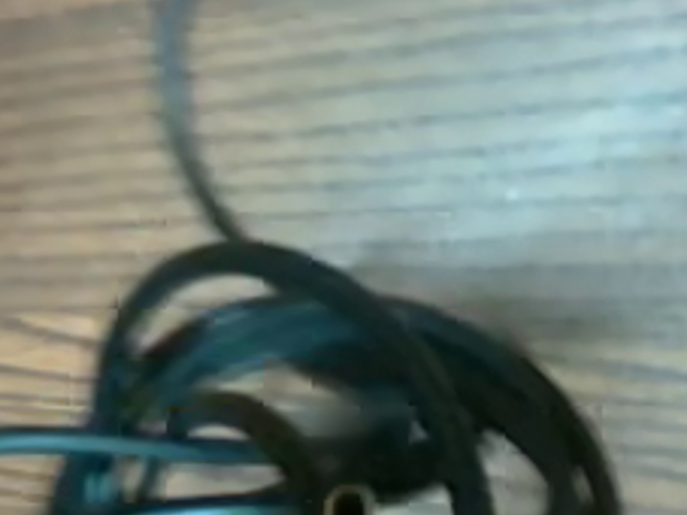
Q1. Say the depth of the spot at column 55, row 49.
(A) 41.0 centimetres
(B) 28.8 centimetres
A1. B

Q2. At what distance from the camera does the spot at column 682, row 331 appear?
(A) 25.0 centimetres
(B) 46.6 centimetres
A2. A

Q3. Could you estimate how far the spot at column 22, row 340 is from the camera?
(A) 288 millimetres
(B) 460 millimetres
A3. A

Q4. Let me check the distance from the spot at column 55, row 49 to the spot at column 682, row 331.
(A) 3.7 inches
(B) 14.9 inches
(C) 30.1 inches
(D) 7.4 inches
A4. D

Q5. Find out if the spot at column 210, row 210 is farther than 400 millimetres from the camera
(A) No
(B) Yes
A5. A

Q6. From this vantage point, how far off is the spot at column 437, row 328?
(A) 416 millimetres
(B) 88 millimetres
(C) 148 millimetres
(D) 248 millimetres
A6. D

